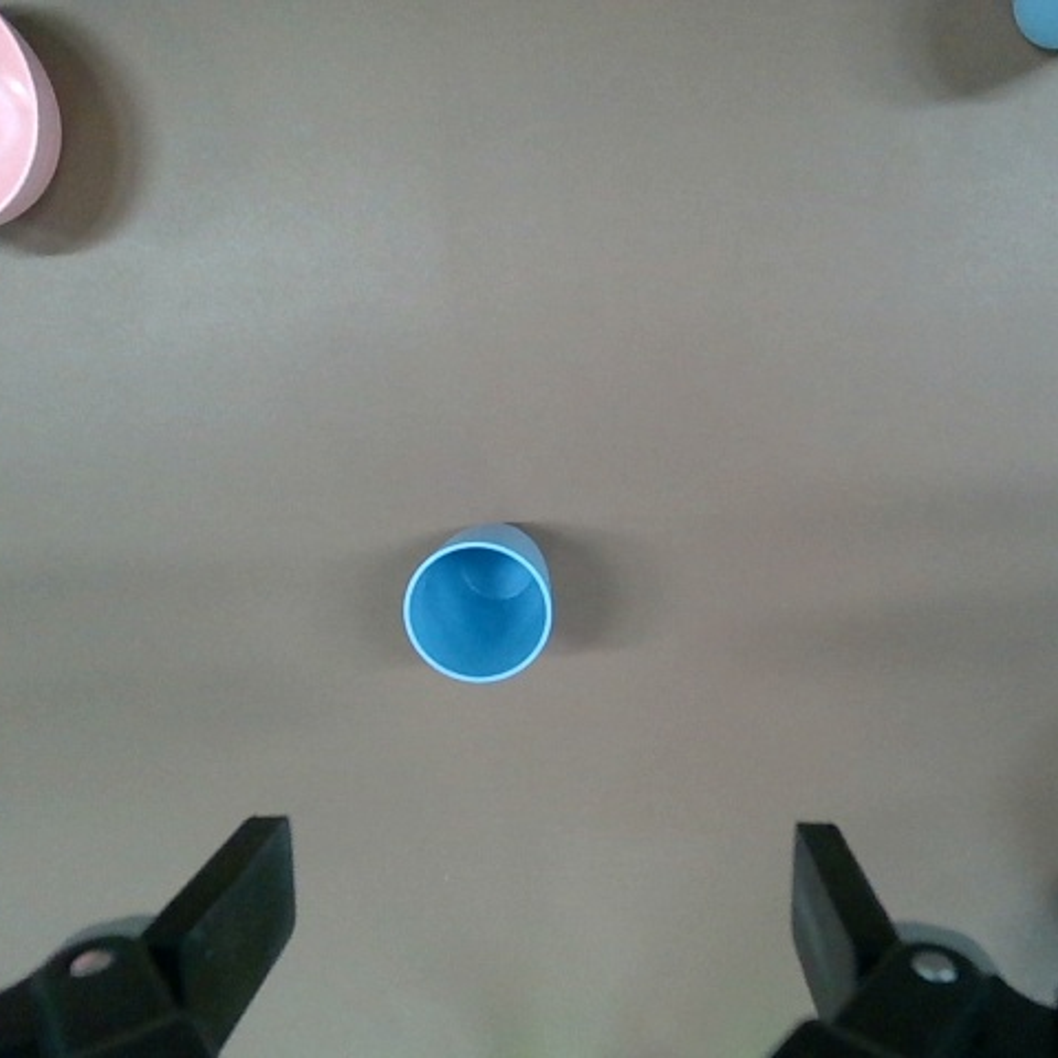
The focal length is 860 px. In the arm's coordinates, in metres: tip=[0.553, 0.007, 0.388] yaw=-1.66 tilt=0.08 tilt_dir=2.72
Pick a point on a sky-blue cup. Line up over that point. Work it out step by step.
Sky-blue cup: pixel (477, 607)
Going straight down, the gripper lands at: (600, 507)
Offset right in the picture ≈ -0.078 m
Offset up in the picture ≈ -0.060 m
Picture right, in the arm's axes = (cos(yaw), sin(yaw)) = (cos(-1.66), sin(-1.66)) = (-0.089, -0.996)
Picture up, in the arm's axes = (-sin(yaw), cos(yaw)) = (0.996, -0.089)
Move = offset right × picture right + offset up × picture up = -0.078 × (-0.089, -0.996) + (-0.060) × (0.996, -0.089) = (-0.053, 0.083) m
Target = tip + move = (0.553, 0.007) + (-0.053, 0.083) = (0.500, 0.090) m
Length of the move = √((-0.053)² + 0.083²) = 0.098 m
Lined up to begin with (within 0.02 m)? 0.098 ≥ 0.02, so no
